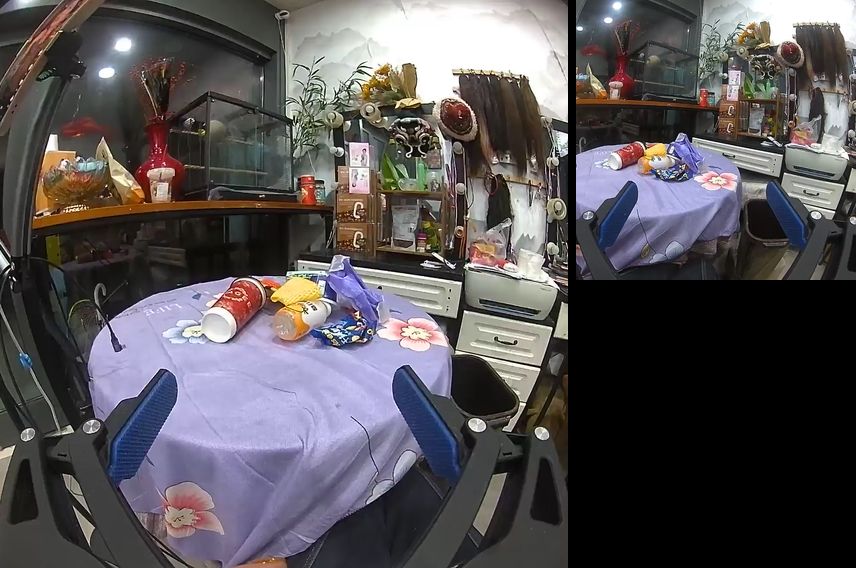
Camera-to-printer located at (815, 160) range?
(A) 357 mm
(B) 76 mm
(C) 165 mm
(D) 773 mm
-> D
Is it more than 2000 mm from the camera to pixel (761, 120)?
(A) No
(B) Yes
-> A
camera to the dark trash bin located at (763, 230) distance pls
(A) 1445 mm
(B) 712 mm
(C) 500 mm
(D) 1014 mm
-> B
What's the camera depth reading for the red cup located at (627, 155)?
(A) 523 mm
(B) 1089 mm
(C) 251 mm
-> A
need distance the red cup located at (627, 155) to pixel (761, 120)
(A) 997 mm
(B) 468 mm
(C) 2122 mm
(D) 4517 mm
-> A
What is the depth value of pixel (798, 107)?
(A) 2148 mm
(B) 639 mm
(C) 349 mm
(D) 1172 mm
-> D
From this vantage point, how far off is the wrapper located at (672, 174)?
(A) 1003 mm
(B) 474 mm
-> B
